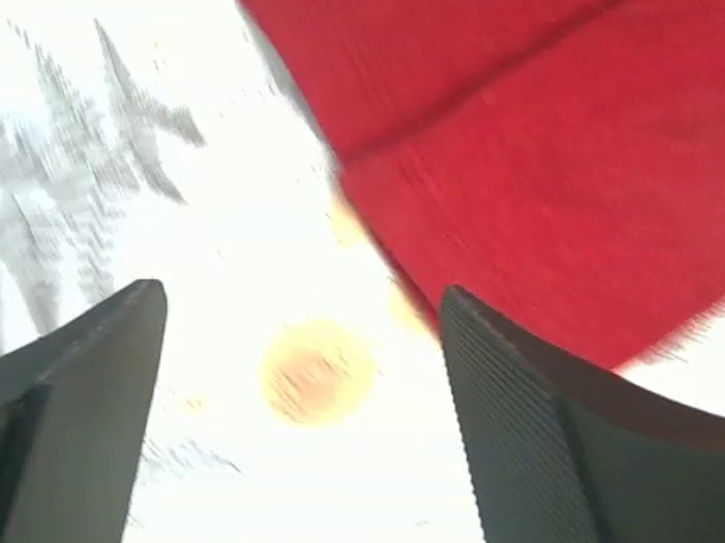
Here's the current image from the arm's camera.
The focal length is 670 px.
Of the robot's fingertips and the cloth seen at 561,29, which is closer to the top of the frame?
The cloth seen at 561,29.

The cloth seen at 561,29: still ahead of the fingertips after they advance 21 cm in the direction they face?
No.

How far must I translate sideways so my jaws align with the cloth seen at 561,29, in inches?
Right 3.1 in.

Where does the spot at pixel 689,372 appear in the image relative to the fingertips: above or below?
Below.

